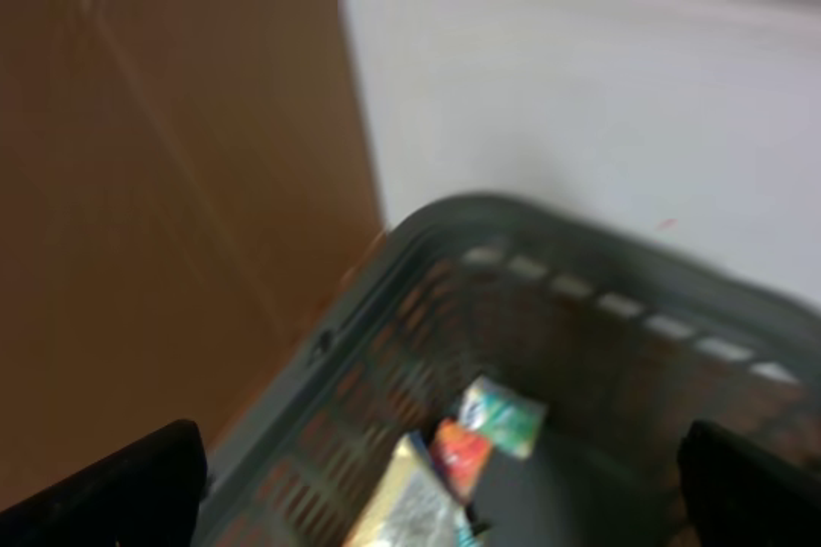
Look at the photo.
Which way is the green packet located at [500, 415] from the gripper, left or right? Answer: Right
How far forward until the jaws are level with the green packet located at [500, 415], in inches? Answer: 11.4 in
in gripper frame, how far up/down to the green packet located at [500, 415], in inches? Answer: Down by 10.0 in
